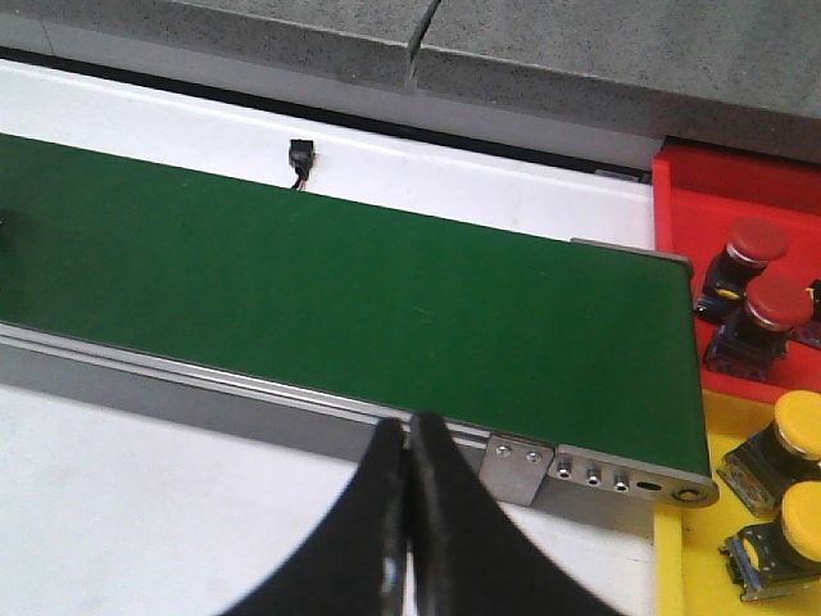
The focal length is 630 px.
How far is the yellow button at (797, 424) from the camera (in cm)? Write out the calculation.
Physical span ≈ 3.2 cm
Endpoints: (797, 390), (797, 451)
Span in the image = 451 - 390 = 61 px
Distance from the camera = focal length * physical span / span in the image = 630 * 3.2 / 61 = 33.0 cm
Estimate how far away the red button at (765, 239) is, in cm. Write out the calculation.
Physical span ≈ 3.7 cm
Endpoints: (730, 239), (788, 239)
Span in the image = 788 - 730 = 58 px
Distance from the camera = focal length * physical span / span in the image = 630 * 3.7 / 58 = 40.2 cm
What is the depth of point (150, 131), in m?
0.576
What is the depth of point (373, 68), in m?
0.537
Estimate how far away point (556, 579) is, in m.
0.066
